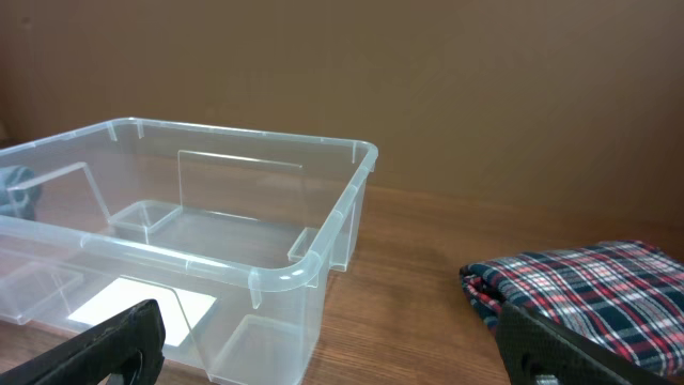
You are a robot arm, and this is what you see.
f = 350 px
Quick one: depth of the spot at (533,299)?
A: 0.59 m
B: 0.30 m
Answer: B
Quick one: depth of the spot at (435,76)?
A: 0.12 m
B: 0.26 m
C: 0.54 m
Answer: C
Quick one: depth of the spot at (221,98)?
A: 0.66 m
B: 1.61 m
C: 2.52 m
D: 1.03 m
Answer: A
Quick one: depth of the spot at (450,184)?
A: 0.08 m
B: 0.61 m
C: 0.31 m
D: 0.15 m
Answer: B
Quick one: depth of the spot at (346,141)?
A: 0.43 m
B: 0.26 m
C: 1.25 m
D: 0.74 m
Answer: A
